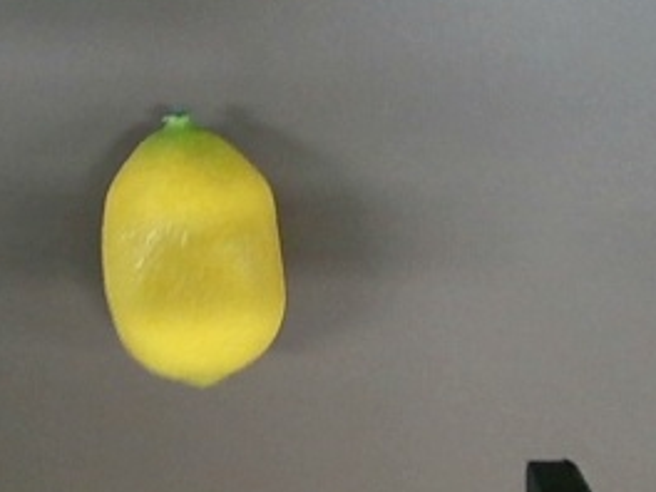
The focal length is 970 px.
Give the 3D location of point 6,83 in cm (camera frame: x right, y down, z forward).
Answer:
(-11.6, -5.9, 33.9)

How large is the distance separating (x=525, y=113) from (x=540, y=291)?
6.9 cm

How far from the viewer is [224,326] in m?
0.31

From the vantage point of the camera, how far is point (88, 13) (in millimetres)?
330

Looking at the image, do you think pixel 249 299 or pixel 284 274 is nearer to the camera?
pixel 249 299

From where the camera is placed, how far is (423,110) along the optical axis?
1.122ft

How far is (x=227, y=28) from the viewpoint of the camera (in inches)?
13.07

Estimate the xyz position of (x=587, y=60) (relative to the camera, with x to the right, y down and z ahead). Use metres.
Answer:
(0.092, -0.066, 0.336)

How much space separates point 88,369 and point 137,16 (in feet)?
0.46

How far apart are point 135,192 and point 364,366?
0.12m

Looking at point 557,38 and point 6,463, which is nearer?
point 557,38

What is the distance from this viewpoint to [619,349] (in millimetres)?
374

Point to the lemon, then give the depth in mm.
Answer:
(192,257), 305 mm

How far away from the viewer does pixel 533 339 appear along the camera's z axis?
373mm

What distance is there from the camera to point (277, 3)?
329mm

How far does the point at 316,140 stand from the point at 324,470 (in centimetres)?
13.4

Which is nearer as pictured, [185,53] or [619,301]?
[185,53]

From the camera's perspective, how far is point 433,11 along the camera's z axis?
33.0 centimetres
